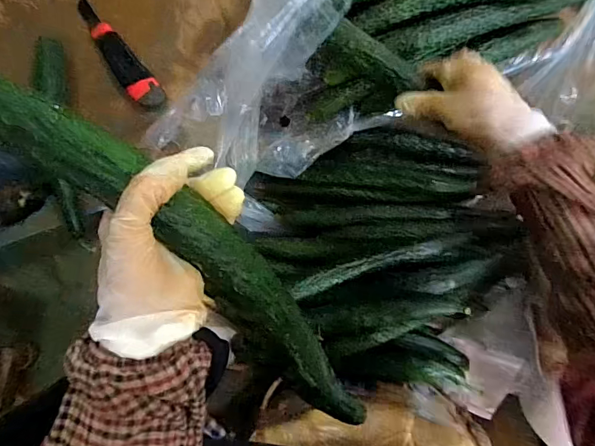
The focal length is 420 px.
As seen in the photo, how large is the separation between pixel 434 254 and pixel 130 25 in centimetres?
52.3

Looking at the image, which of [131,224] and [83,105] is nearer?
[131,224]

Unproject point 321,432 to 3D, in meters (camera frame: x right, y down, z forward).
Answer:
(0.024, 0.223, 0.474)

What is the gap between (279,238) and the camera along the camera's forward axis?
61.1 centimetres

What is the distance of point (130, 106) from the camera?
1.729 ft

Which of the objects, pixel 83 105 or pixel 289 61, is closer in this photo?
pixel 289 61

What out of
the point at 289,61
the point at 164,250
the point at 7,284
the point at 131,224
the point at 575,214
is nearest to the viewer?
the point at 131,224

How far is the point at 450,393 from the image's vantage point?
2.179 ft

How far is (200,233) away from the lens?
0.264m

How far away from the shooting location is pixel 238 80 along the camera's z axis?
1.477ft

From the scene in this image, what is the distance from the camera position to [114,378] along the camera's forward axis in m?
0.211

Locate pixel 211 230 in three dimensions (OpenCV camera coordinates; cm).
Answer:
(-5.6, 0.4, 26.8)

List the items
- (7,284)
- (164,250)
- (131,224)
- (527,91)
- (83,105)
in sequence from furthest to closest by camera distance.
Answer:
(7,284)
(527,91)
(83,105)
(164,250)
(131,224)

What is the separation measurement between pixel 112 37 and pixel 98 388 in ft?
1.588

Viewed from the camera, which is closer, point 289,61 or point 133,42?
point 289,61

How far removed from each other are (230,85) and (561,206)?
1.090 ft

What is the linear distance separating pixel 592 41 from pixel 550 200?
1.077 ft

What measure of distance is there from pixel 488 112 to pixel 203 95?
0.287 meters

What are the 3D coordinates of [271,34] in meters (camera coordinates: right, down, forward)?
(-0.028, -0.204, 0.433)

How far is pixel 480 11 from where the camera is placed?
0.477 meters

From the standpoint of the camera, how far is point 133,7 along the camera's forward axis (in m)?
0.547

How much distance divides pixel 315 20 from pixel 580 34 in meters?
0.353

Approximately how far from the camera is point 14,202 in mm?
682
